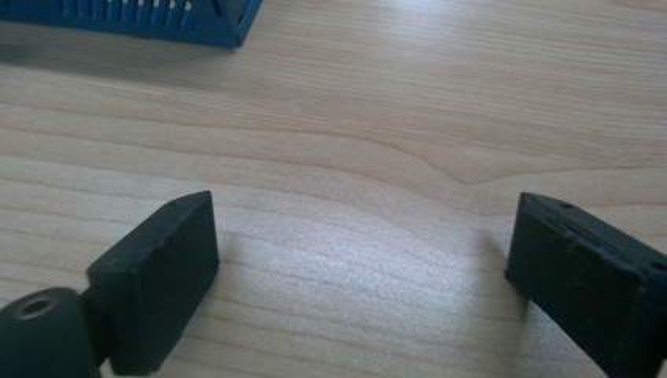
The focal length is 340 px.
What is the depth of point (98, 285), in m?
0.056
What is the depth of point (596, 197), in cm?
11.0
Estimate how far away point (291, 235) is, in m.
0.105
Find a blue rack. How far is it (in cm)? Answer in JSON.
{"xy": [211, 22], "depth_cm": 13.2}
